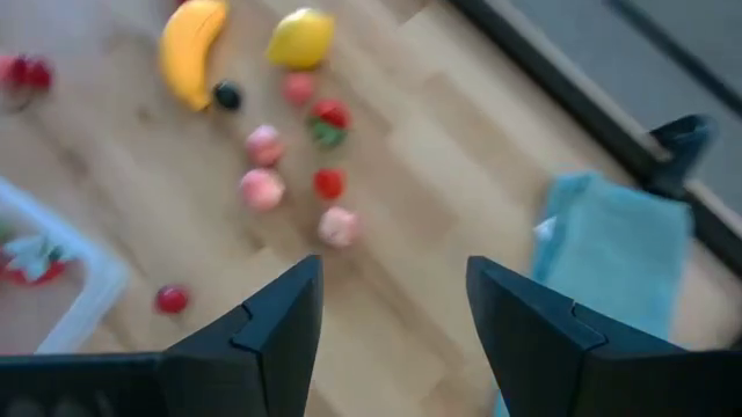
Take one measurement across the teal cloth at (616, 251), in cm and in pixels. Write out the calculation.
Real span ≈ 12.1 cm
Endpoints: (541, 226), (681, 274)
Span in the image = sqrt((681 - 541)^2 + (274 - 226)^2) = 148 px
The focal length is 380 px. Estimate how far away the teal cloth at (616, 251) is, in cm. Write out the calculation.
Distance = focal length * real span / span in the image = 380 * 12.1 / 148 = 31.1 cm
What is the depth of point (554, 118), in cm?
34.1
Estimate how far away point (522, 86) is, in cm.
34.6
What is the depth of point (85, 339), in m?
0.284
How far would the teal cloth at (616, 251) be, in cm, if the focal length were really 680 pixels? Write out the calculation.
Distance = focal length * real span / span in the image = 680 * 12.1 / 148 = 55.6 cm
